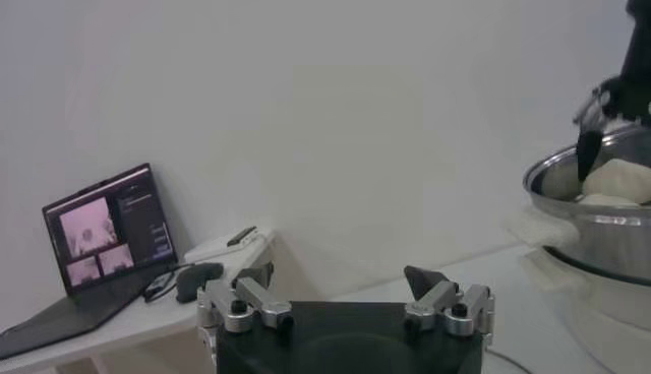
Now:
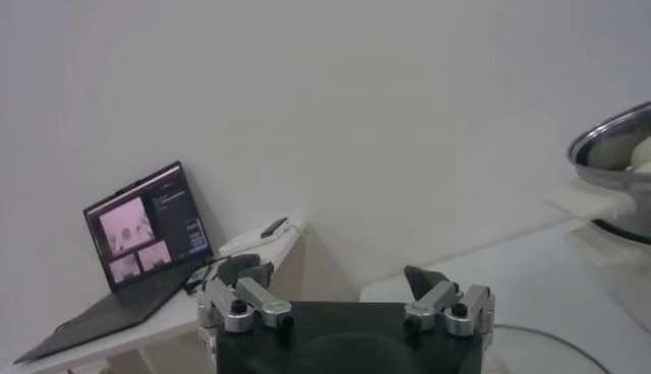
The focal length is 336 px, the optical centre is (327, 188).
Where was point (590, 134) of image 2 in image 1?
[545, 163]
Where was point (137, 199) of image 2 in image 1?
[101, 200]
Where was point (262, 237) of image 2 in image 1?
[229, 245]
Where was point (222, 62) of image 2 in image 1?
[198, 66]
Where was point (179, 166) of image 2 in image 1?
[148, 168]
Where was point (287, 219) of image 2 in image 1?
[255, 228]
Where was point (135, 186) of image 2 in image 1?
[100, 186]
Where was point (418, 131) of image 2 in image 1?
[390, 148]
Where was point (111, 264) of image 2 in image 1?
[68, 266]
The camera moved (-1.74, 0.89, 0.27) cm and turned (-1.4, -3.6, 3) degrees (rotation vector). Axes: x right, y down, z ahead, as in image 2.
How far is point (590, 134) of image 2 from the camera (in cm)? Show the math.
Same point in image 1: (545, 163)
Lens distortion: small
With the camera's turn undone = (545, 163) rotated by (1.4, 3.6, -3) degrees = (575, 141)
Disparity in x = 575 - 590 = -15 px
Pixels from centre = 575 - 327 = 248 px
Depth = (focal length × move right - pixels from centre × move ahead) / disparity = (336 × (-1.74) - 248 × 0.27) / (-15) = (-584.64 - 66.96) / (-15) = -651.6 / (-15) = 43.4 cm
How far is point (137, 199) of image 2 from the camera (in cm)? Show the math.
Same point in image 1: (101, 200)
Lens distortion: small
With the camera's turn undone = (101, 200) rotated by (1.4, 3.6, -3) degrees = (131, 202)
Disparity in x = 131 - 137 = -6 px, too small to triangulate
Depth ≈ 86.3 cm
